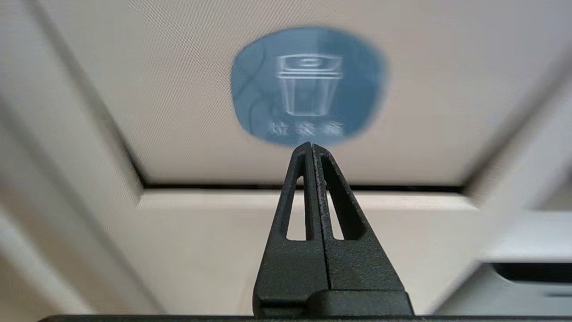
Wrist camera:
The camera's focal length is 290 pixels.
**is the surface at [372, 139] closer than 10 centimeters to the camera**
Nope

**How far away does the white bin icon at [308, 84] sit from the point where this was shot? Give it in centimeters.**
19.0

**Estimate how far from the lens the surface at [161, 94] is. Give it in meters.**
0.193

